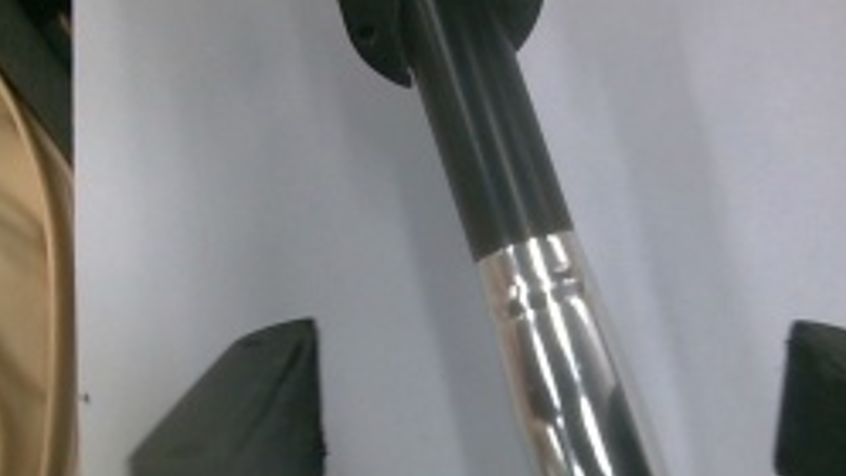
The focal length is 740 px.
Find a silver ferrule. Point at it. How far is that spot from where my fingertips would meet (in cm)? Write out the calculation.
Where the fingertips would meet: at (543, 365), depth ≈ 11.2 cm
Silver ferrule: at (589, 440), depth ≈ 10.4 cm
Forward = object depth − fingertip depth = 10.4 − 11.2 = -0.8 cm
Right of the fingertips ≈ 0.6 cm
Down from the fingertips ≈ 1.0 cm
Straight-line distance = √(forward² + right² + down²) = √((-0.8)² + 0.6² + 1.0²) = 1.4 cm
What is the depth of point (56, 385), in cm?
23.4
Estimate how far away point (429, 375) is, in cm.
17.7
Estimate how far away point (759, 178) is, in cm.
17.3
